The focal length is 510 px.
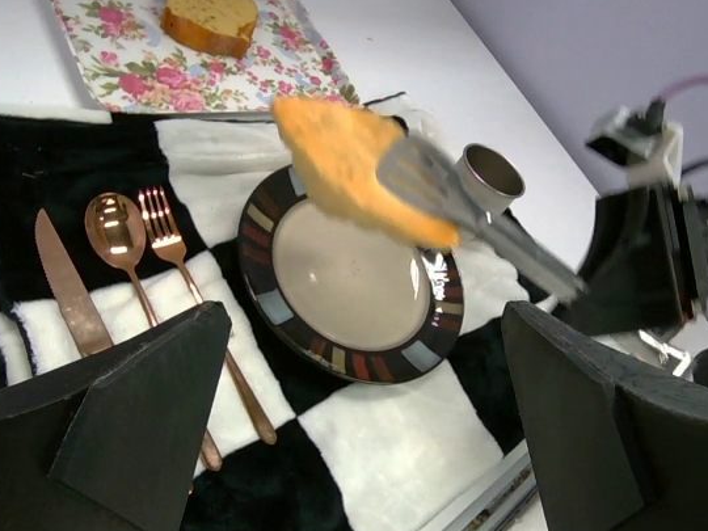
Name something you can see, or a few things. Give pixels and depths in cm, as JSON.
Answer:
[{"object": "browner bread chunk", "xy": [209, 12], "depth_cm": 53.9}, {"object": "striped plate", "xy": [352, 359], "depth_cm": 40.8}, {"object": "pale-orange bread wedge", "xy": [346, 169], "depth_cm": 34.4}, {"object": "floral napkin", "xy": [117, 66], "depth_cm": 47.5}, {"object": "black-and-white checkered cloth", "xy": [391, 446], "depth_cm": 39.8}, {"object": "metal cup", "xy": [492, 175], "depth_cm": 54.7}]

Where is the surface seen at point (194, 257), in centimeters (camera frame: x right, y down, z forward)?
(-12.3, -0.6, 40.3)

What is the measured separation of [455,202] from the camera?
0.341 meters

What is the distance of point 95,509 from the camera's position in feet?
0.281

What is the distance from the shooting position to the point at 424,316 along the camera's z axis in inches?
18.60

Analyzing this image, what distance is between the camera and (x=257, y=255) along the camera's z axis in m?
0.414

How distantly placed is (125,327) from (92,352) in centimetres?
2.6

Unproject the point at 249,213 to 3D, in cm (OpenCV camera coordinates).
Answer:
(-8.5, -4.3, 42.4)

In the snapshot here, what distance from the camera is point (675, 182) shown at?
0.333 metres

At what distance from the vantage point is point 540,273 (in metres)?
0.343

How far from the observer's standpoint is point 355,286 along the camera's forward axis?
18.06 inches

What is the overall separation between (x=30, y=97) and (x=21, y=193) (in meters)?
0.105

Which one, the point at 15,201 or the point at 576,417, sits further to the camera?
the point at 15,201

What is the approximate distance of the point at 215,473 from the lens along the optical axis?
1.089 feet

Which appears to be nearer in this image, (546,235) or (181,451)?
(181,451)

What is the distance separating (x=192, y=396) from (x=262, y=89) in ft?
1.587

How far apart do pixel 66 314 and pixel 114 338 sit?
0.033 m

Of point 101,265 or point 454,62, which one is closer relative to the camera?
point 101,265
